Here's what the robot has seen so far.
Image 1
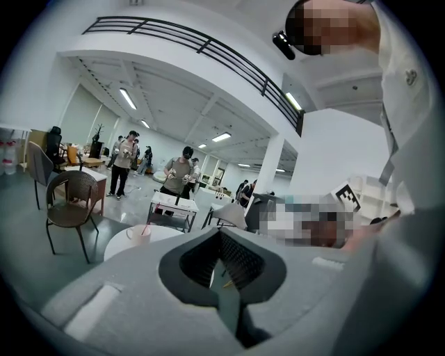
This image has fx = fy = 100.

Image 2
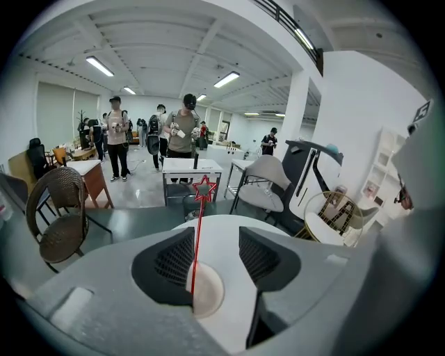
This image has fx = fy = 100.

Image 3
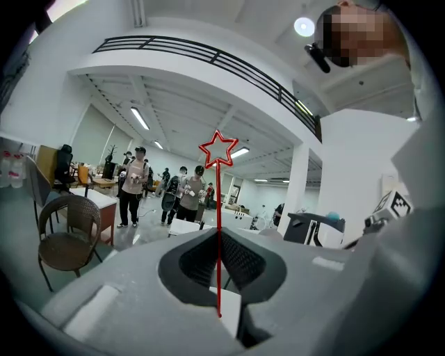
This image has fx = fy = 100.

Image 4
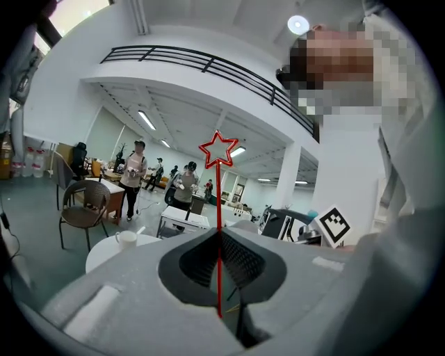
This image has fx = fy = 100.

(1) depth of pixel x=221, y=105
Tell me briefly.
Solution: The camera is separated from pixel x=221, y=105 by 1.58 m.
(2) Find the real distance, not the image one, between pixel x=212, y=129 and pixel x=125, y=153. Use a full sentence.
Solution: Measured in 3D, the distance from pixel x=212, y=129 to pixel x=125, y=153 is 4.26 m.
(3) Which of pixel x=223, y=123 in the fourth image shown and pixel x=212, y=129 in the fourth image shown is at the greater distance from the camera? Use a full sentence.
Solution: Of pixel x=223, y=123 in the fourth image shown and pixel x=212, y=129 in the fourth image shown, the more distant from the viewpoint is pixel x=212, y=129 in the fourth image shown.
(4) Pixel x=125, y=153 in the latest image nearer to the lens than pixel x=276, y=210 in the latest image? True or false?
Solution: false
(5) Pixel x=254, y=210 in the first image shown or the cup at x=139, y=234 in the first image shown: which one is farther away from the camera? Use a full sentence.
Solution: Between pixel x=254, y=210 in the first image shown and the cup at x=139, y=234 in the first image shown, the one lying at greater depth is pixel x=254, y=210 in the first image shown.
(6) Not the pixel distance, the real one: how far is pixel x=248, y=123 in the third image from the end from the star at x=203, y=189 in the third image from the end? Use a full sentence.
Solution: The 3D distance between pixel x=248, y=123 in the third image from the end and the star at x=203, y=189 in the third image from the end comes to 5.04 m.
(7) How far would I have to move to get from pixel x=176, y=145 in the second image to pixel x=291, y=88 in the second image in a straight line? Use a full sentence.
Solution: distance from pixel x=176, y=145 in the second image to pixel x=291, y=88 in the second image is roughly 2.23 m
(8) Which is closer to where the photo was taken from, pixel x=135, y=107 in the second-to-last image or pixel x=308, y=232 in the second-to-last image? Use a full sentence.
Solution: Of pixel x=135, y=107 in the second-to-last image and pixel x=308, y=232 in the second-to-last image, the lower depth value goes to pixel x=308, y=232 in the second-to-last image.
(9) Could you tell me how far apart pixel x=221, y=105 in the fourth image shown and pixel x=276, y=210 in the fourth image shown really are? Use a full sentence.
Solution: Pixel x=221, y=105 in the fourth image shown and pixel x=276, y=210 in the fourth image shown are 1.82 m apart.
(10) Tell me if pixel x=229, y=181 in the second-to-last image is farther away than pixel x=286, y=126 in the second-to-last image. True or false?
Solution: true
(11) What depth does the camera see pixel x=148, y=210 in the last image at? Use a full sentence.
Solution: The camera sees pixel x=148, y=210 in the last image at a depth of 2.65 m.
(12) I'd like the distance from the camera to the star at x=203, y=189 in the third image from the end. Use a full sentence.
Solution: The camera is separated from the star at x=203, y=189 in the third image from the end by 1.45 m.
